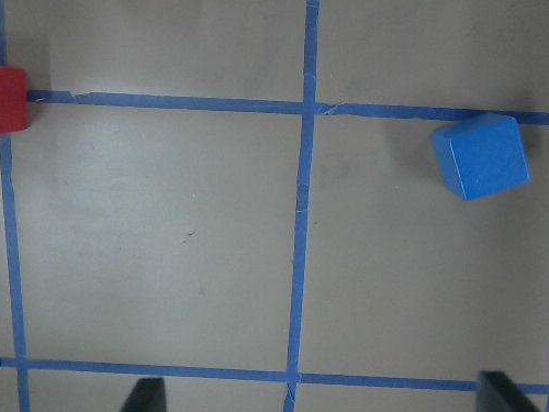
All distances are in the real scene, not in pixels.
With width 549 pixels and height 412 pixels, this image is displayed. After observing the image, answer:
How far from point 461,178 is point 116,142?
0.269 m

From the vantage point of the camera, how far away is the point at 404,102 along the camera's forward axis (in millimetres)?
402

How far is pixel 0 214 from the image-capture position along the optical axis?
0.433 metres

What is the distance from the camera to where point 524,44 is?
389 mm

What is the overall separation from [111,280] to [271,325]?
14.4cm

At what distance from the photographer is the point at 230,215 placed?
42.7 centimetres

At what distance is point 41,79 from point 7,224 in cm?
12.6

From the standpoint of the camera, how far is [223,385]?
463mm

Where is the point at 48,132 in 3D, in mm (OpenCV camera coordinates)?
(-183, -60, 416)

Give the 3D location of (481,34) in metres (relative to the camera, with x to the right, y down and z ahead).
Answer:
(0.159, -0.131, 0.389)

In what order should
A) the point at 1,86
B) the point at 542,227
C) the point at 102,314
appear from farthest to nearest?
the point at 102,314, the point at 542,227, the point at 1,86

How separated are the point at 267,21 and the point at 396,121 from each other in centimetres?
12.8

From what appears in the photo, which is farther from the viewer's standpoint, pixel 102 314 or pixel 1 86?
pixel 102 314

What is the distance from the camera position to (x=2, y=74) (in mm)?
374

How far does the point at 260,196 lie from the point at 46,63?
0.654 ft

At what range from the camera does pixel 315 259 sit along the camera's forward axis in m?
0.434

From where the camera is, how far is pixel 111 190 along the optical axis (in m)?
0.425

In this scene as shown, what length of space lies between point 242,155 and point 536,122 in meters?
0.236

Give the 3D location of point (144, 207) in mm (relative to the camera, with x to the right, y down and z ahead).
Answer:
(-109, 1, 428)

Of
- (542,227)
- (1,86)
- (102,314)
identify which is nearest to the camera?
(1,86)

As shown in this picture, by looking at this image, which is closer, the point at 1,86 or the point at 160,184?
the point at 1,86

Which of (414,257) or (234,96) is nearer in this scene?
(234,96)

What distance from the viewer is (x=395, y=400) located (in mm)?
462
